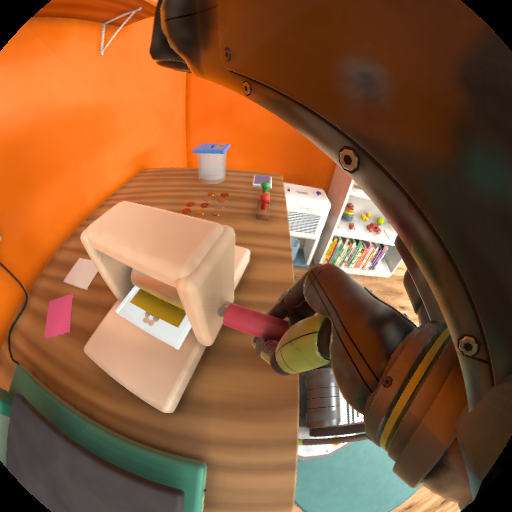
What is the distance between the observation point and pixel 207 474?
12.6 cm

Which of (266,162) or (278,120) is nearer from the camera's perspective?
(278,120)

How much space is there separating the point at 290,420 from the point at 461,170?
286mm

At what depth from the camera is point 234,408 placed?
199mm

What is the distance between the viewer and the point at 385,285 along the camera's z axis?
4.536 feet

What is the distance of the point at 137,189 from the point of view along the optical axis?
0.585 metres

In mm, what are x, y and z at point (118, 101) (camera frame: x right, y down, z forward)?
(-485, -545, 422)

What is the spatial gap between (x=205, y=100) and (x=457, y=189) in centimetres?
136.0

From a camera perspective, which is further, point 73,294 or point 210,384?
point 73,294

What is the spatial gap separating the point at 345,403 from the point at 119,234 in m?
0.884

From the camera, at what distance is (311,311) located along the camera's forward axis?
0.158 meters

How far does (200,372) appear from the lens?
0.752ft

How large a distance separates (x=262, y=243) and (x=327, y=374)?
0.517 meters

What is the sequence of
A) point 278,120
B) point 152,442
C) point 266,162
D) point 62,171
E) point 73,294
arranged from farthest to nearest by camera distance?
point 266,162
point 278,120
point 62,171
point 73,294
point 152,442

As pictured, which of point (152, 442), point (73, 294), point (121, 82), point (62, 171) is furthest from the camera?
point (121, 82)

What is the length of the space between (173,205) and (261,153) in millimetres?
884

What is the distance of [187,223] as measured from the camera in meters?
0.188

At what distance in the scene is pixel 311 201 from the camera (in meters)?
1.060

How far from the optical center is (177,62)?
0.087 metres

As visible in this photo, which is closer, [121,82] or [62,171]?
[62,171]

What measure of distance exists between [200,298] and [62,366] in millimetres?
308

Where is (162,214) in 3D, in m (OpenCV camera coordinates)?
(-0.102, -0.045, 0.197)

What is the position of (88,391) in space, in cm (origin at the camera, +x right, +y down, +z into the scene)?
(-24.6, 19.9, 16.5)
